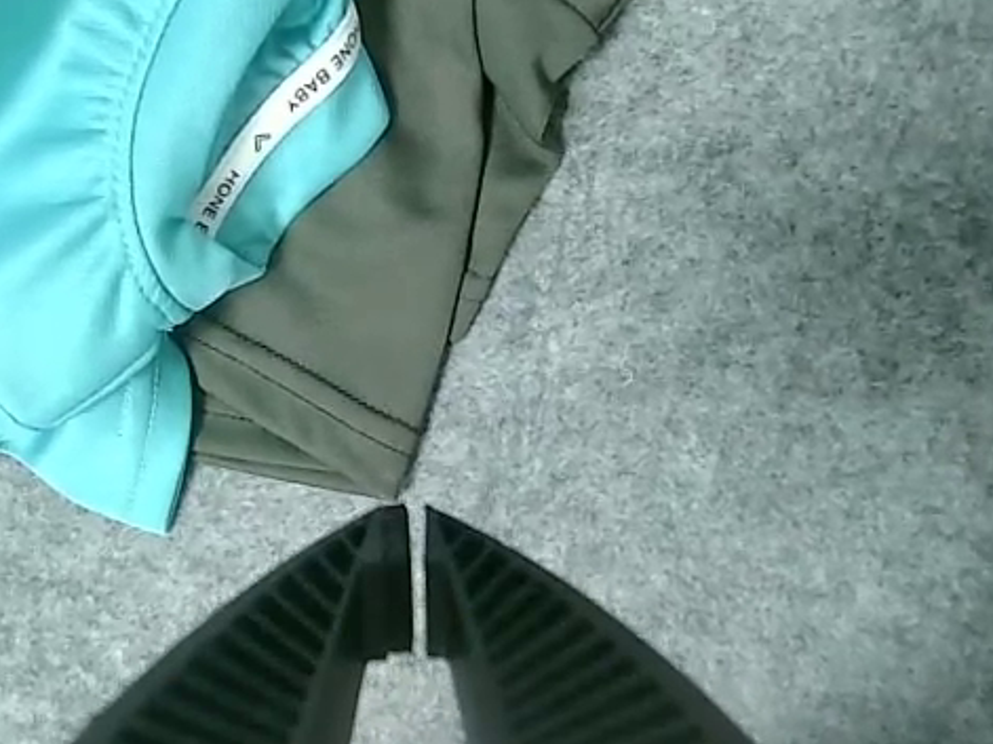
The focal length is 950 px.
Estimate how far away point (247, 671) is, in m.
0.10
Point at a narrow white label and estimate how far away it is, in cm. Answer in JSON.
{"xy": [321, 74], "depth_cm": 22.2}
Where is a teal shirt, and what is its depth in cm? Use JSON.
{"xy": [142, 83], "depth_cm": 20.5}
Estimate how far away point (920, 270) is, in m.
0.22
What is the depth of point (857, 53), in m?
0.22
